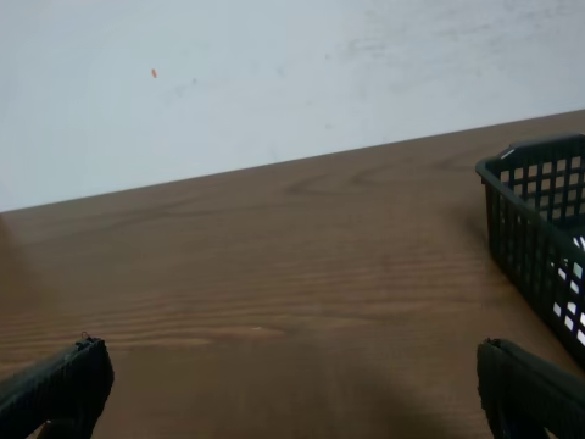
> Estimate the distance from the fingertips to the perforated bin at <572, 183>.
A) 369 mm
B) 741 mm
A
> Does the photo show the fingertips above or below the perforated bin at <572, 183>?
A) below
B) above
A
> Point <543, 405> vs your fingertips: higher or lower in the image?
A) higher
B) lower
B
